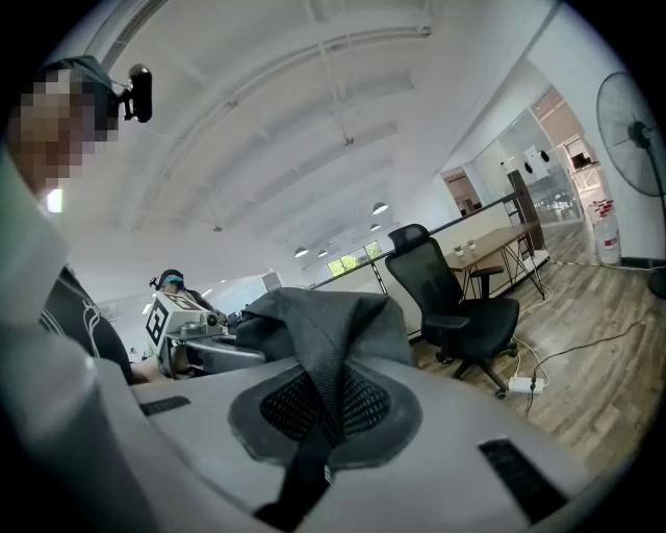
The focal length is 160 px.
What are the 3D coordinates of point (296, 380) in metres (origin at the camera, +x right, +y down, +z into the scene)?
(-0.021, 0.062, 0.076)

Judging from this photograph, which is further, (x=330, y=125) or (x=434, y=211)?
(x=434, y=211)

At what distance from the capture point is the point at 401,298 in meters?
1.538

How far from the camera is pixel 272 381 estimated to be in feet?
0.215

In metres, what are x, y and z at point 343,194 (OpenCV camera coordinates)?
(0.293, -2.316, 4.543)

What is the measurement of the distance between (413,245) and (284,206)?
3688mm

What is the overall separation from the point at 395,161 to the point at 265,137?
374.7 centimetres

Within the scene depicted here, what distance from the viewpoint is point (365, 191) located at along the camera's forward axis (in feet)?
15.778

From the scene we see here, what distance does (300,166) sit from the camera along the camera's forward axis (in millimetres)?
2926

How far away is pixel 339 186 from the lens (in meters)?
4.177

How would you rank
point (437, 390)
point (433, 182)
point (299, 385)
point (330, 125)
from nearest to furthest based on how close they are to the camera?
point (437, 390), point (299, 385), point (330, 125), point (433, 182)

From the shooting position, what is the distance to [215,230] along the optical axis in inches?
119.99

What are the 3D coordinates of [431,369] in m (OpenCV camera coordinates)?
(0.807, 0.830, 1.056)

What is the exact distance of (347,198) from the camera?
4.784m

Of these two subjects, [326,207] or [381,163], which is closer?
[381,163]

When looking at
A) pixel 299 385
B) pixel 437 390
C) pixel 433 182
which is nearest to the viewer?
pixel 437 390

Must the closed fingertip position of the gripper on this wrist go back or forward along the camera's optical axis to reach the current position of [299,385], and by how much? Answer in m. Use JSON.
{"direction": "back", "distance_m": 0.028}

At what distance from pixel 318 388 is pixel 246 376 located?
0.049 metres

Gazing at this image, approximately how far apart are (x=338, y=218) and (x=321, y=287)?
171.66 inches

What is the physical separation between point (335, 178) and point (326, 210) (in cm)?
125.4

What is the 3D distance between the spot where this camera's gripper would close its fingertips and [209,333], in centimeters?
19.7

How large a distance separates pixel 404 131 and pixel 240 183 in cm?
378.4

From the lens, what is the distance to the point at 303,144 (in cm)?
244.9

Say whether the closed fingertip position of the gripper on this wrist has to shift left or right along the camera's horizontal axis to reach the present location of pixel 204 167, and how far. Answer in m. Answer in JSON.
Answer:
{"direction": "left", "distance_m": 2.037}

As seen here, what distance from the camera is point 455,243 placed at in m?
1.383

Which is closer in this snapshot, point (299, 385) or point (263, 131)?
point (299, 385)

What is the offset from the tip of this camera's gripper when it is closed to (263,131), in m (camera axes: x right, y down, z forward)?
(-1.094, -2.205, 1.752)
